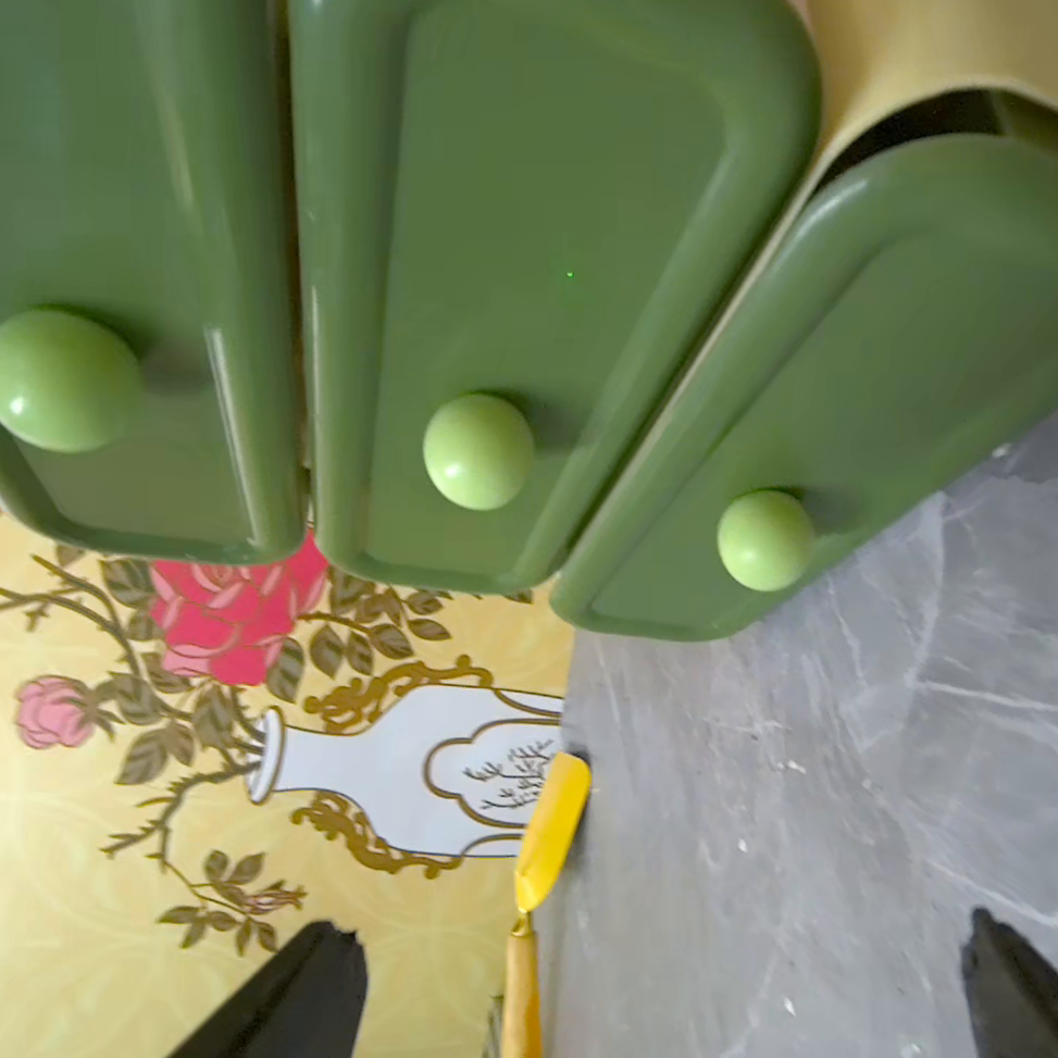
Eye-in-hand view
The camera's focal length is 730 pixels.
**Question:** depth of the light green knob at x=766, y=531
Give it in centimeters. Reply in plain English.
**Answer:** Approximately 17.0 centimeters.

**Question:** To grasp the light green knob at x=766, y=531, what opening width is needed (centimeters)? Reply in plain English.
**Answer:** 2.2 centimeters or so.

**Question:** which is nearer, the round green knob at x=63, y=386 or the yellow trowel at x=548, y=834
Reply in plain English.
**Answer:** Closer: the round green knob

